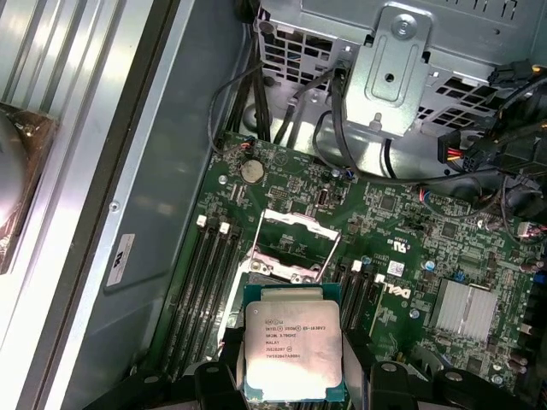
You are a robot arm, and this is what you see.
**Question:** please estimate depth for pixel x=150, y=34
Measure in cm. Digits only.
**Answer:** 15.8

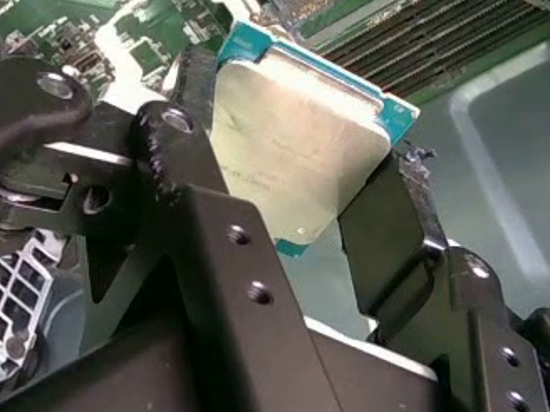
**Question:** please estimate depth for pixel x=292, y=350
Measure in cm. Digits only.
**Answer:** 7.5

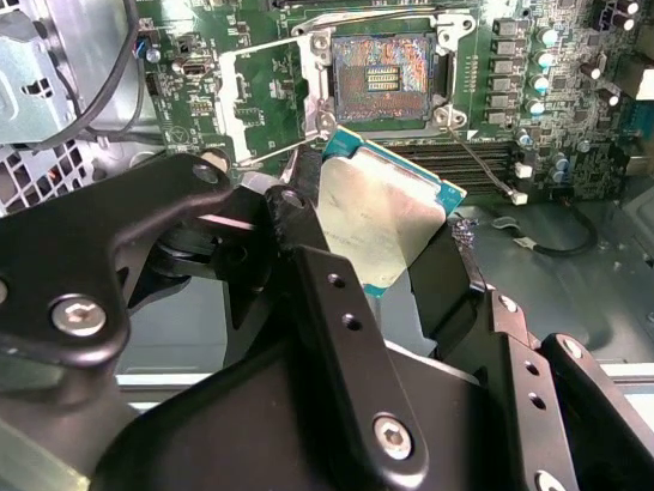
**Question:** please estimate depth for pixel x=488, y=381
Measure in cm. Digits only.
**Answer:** 9.1

